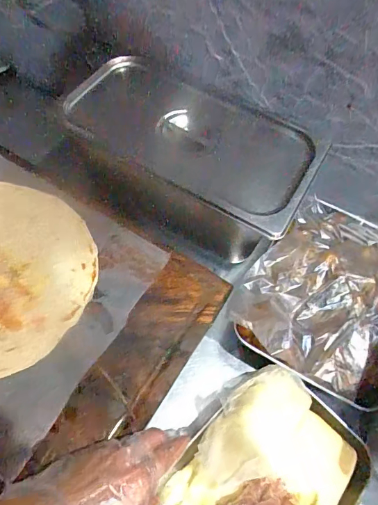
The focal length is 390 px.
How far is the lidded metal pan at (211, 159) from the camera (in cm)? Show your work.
Edges: (67, 95), (295, 214)
True size ≈ 34.2 cm
Apparent size = √((295 − 67)² + (214 − 95)²) = 257 px
Depth = focal length × true size ÷ apparent size = 390 × 34.2 ÷ 257 = 51.9 cm
